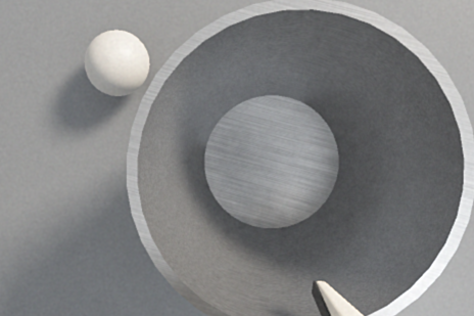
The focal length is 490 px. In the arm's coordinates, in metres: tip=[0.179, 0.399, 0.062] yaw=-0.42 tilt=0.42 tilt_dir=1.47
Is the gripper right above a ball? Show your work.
Ball: pixel (116, 62)
Going straight down, the gripper lands at: (170, 231)
Offset right in the picture ~ -0.017 m
Offset up in the picture ~ 0.071 m
Picture right, in the arm's axes = (cos(yaw), sin(yaw)) = (cos(-0.42), sin(-0.42)) = (0.913, -0.408)
Picture up, in the arm's axes = (-sin(yaw), cos(yaw)) = (0.408, 0.913)
Move = offset right * picture right + offset up * picture up = -0.017 * (0.913, -0.408) + 0.071 * (0.408, 0.913) = (0.013, 0.072) m
Target = tip + move = (0.179, 0.399) + (0.013, 0.072) = (0.192, 0.471) m
Distance to move = sqrt(0.013**2 + 0.072**2) = 0.073 m
Lined up (within 0.02 m)? 0.073 >= 0.02, so no
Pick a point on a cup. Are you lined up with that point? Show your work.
Cup: pixel (300, 167)
Going straight down, the gripper lands at: (170, 231)
Offset right in the picture ~ 0.058 m
Offset up in the picture ~ 0.028 m
Picture right, in the arm's axes = (cos(yaw), sin(yaw)) = (cos(-0.42), sin(-0.42)) = (0.913, -0.408)
Picture up, in the arm's axes = (-sin(yaw), cos(yaw)) = (0.408, 0.913)
Move = offset right * picture right + offset up * picture up = 0.058 * (0.913, -0.408) + 0.028 * (0.408, 0.913) = (0.064, 0.002) m
Target = tip + move = (0.179, 0.399) + (0.064, 0.002) = (0.243, 0.401) m
Distance to move = sqrt(0.064**2 + 0.002**2) = 0.064 m
Lined up (within 0.02 m)? 0.064 >= 0.02, so no
